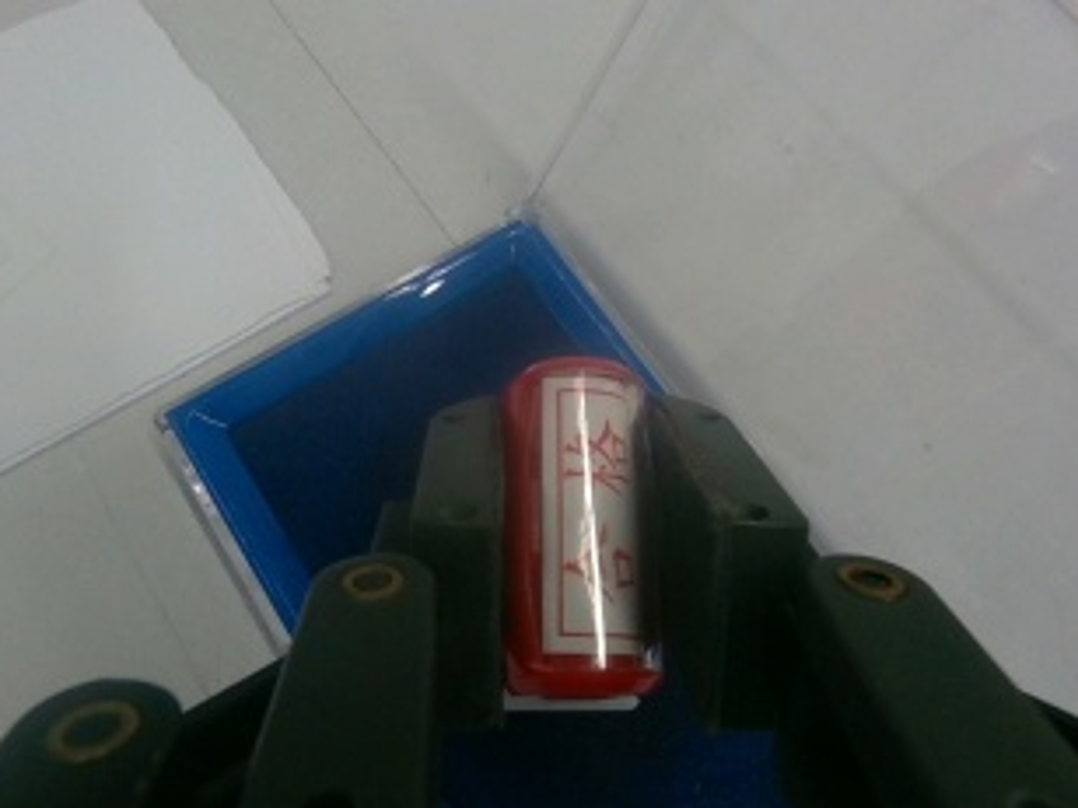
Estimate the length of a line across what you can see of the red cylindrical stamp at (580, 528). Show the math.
Real size ≈ 3.8 cm
Endpoints: (576, 358), (584, 697)
Size in the image = √((584 - 576)² + (697 - 358)²) = 339 px
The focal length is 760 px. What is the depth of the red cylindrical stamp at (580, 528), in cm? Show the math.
Distance from the camera = focal length × real size / size in the image = 760 × 3.8 / 339 = 8.5 cm
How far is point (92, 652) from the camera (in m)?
0.140
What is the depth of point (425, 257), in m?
0.174
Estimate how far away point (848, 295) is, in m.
0.178
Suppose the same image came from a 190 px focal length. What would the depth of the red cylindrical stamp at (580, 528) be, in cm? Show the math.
Distance from the camera = focal length × real size / size in the image = 190 × 3.8 / 339 = 2.1 cm
